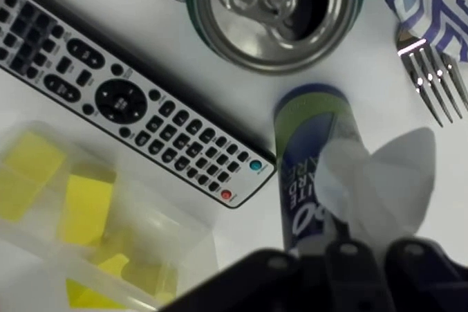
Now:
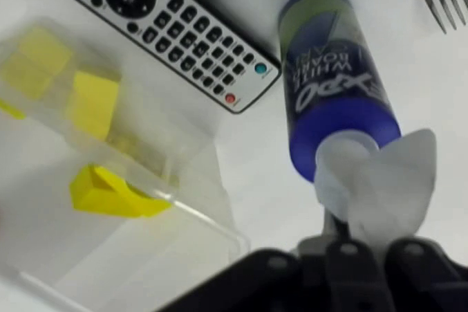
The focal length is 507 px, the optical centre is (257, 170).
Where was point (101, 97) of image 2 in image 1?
[95, 199]
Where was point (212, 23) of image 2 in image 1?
[205, 125]
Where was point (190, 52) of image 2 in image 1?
[183, 152]
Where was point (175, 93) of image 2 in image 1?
[171, 187]
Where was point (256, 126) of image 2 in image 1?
[253, 220]
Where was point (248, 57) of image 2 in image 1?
[242, 155]
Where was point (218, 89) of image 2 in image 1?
[213, 186]
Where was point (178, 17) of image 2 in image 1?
[169, 121]
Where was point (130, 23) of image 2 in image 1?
[123, 128]
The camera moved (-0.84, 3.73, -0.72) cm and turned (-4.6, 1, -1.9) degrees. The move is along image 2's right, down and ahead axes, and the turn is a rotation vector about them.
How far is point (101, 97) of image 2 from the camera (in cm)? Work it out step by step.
Same point in image 1: (95, 199)
Lens distortion: small
Corrected for the turn = (95, 199) rotated by (4.6, -1, 1.9) degrees = (85, 153)
Parallax in y = 153 - 97 = 56 px
Pixels from centre = 153 - 170 = -17 px
Depth = (focal length * move down - pixels from centre * move ahead) / parallax = (507 * 3.73 - (-17) * (-0.72)) / 56 = (1891.11 - 12.24) / 56 = 1878.87 / 56 = 33.6 cm
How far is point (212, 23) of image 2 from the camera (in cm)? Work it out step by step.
Same point in image 1: (205, 125)
Lens distortion: small
Corrected for the turn = (205, 125) rotated by (4.6, -1, 1.9) degrees = (198, 82)
Parallax in y = 82 - 23 = 59 px
Pixels from centre = 82 - 170 = -88 px
Depth = (focal length * move down - pixels from centre * move ahead) / parallax = (507 * 3.73 - (-88) * (-0.72)) / 59 = (1891.11 - 63.36) / 59 = 1827.75 / 59 = 31.0 cm
